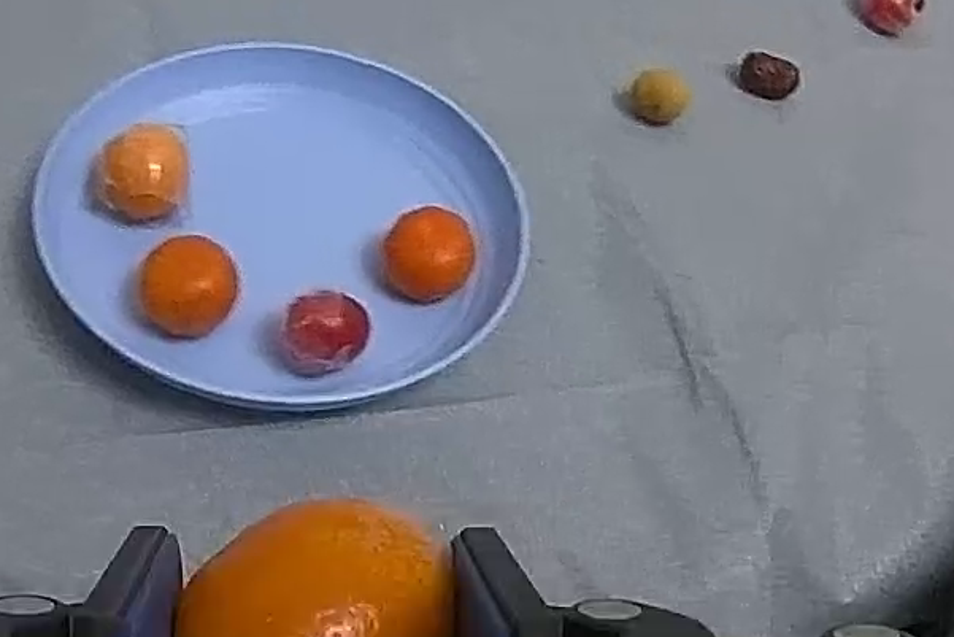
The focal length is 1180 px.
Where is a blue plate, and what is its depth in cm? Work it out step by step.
Pixel: (307, 145)
Edge pixels: (34, 227), (527, 227)
Apparent size = 527 - 34 = 493 px
True size: about 20.2 cm
Depth = focal length * true size / apparent size = 1180 * 20.2 / 493 = 48.3 cm
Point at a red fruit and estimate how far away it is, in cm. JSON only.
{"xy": [324, 331], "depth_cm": 43.6}
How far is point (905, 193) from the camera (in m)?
0.547
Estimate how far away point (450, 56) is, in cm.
58.8
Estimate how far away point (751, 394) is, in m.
0.455
